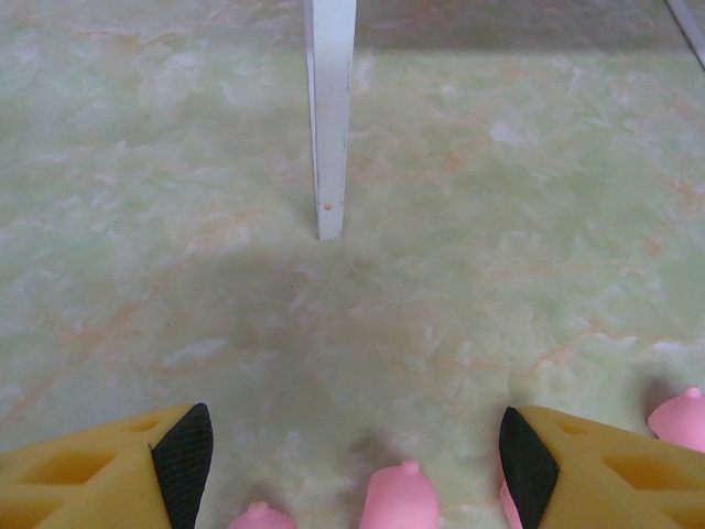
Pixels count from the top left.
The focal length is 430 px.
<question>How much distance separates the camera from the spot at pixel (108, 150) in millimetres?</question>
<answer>243 millimetres.</answer>
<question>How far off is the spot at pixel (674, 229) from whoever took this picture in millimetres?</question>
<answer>249 millimetres.</answer>
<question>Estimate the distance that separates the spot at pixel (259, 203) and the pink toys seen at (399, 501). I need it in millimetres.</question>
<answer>159 millimetres.</answer>
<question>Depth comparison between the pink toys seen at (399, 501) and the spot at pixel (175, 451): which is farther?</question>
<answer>The pink toys seen at (399, 501).</answer>
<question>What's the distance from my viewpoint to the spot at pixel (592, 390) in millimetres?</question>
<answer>207 millimetres.</answer>
